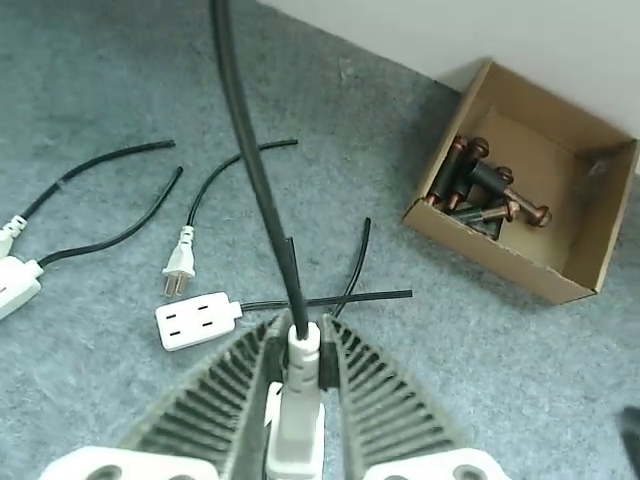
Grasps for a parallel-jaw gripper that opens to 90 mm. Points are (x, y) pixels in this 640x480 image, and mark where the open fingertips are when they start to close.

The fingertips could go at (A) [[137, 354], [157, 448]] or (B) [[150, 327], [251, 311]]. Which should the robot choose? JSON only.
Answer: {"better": "B", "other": "misses"}

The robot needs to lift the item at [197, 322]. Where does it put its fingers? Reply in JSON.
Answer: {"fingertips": [[195, 287], [212, 356]]}

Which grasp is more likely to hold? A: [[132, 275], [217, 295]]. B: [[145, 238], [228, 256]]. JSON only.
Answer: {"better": "B", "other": "slips"}

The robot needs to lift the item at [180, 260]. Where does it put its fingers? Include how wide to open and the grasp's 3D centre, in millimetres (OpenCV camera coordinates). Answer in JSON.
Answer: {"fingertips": [[171, 221], [211, 234]], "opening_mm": 31, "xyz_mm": [-107, -10, 346]}

